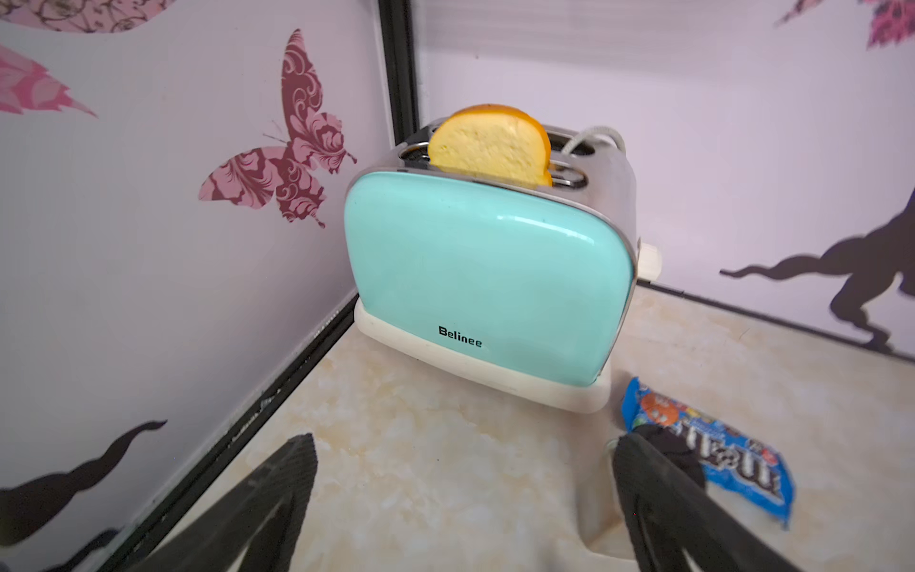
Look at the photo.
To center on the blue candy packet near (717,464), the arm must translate right.
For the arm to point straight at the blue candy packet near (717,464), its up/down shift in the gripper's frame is 0.16 m down.
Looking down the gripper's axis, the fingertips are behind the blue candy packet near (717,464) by 0.11 m.
